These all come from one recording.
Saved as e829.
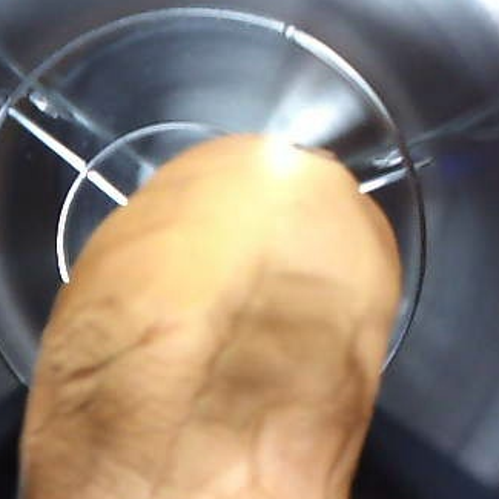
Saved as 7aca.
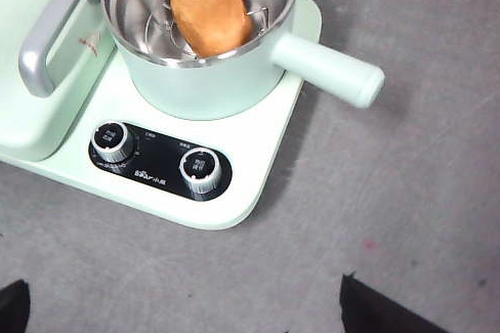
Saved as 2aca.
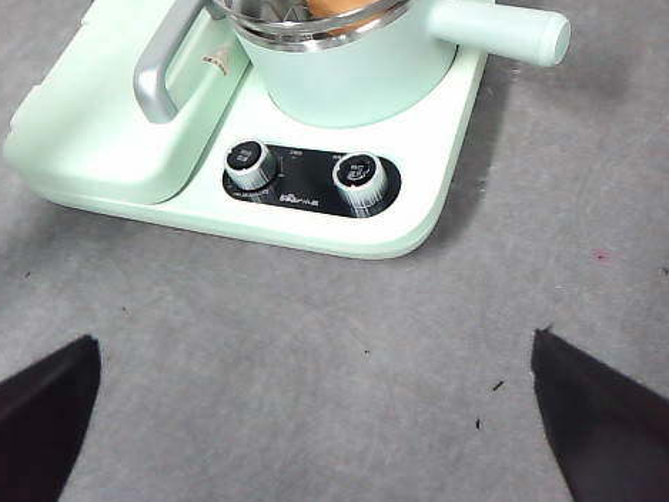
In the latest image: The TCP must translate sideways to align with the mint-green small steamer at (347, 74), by 0.8 in right.
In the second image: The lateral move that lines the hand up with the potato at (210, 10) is 0.8 in right.
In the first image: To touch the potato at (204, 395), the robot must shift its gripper 0.1 in right, 1.0 in up and 1.4 in back.
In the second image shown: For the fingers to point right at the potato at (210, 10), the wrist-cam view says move up.
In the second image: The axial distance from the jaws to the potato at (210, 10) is 11.1 in.
